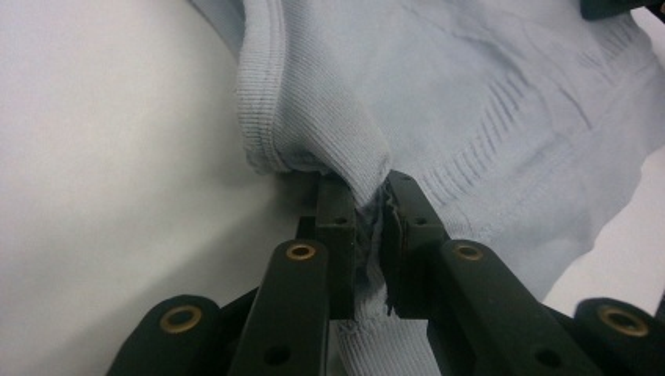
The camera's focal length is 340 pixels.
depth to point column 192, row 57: 155 mm
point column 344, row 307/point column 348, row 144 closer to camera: point column 344, row 307
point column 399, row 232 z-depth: 83 mm
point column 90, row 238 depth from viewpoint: 113 mm
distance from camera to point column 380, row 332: 106 mm
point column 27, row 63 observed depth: 131 mm
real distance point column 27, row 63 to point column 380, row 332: 165 mm
